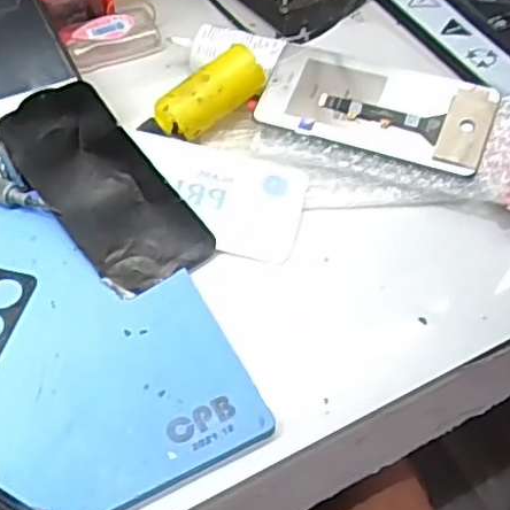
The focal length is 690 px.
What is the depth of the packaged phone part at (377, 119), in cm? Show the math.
Edge pixels: (267, 79), (489, 135)
True size ≈ 16.1 cm
Size in pixels = √((489 − 267)² + (135 − 79)²) = 229 px
Depth = focal length × true size ÷ size in pixels = 690 × 16.1 ÷ 229 = 48.5 cm
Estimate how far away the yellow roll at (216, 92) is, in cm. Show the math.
Edge pixels: (161, 131), (256, 60)
True size ≈ 8.3 cm
Size in pixels = √((256 − 161)² + (131 − 60)²) = 119 px
Depth = focal length × true size ÷ size in pixels = 690 × 8.3 ÷ 119 = 48.1 cm
